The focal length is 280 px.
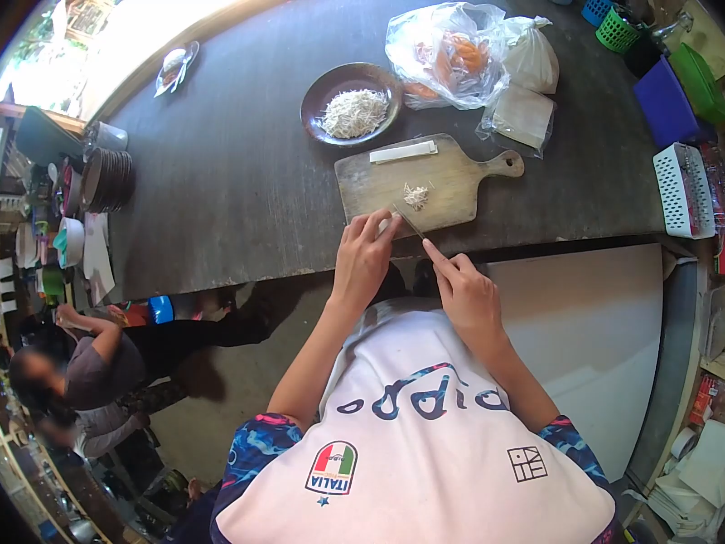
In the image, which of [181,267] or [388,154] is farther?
[181,267]

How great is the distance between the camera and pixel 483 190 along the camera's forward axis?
431mm

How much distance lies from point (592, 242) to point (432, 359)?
0.40 meters

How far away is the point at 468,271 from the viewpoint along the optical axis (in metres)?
0.36

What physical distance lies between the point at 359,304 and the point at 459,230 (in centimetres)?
20.5

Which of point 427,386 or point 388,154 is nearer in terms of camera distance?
point 427,386

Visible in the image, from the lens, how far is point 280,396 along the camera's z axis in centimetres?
40.8

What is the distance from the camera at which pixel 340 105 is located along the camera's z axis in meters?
0.44

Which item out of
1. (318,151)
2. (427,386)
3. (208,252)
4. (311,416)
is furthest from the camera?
(208,252)

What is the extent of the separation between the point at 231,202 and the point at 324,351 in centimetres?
36.2

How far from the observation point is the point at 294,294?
1.56m

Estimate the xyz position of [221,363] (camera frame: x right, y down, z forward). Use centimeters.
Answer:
(-105.5, 66.2, 179.7)

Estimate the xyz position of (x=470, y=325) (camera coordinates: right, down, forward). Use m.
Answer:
(0.142, 0.070, 0.343)

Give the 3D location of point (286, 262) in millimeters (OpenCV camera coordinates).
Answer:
(-142, -17, 505)

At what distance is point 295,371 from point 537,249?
0.49 m

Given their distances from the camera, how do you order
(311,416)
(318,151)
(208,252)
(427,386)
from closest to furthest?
(427,386), (311,416), (318,151), (208,252)

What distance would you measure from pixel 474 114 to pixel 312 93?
30.7 centimetres

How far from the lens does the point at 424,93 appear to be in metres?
0.41

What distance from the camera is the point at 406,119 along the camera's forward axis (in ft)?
1.47

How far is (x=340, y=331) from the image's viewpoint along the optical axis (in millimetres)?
409

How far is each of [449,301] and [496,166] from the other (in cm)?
24.5

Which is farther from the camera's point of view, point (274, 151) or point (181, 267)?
point (181, 267)

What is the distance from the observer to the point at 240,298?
1.67 metres
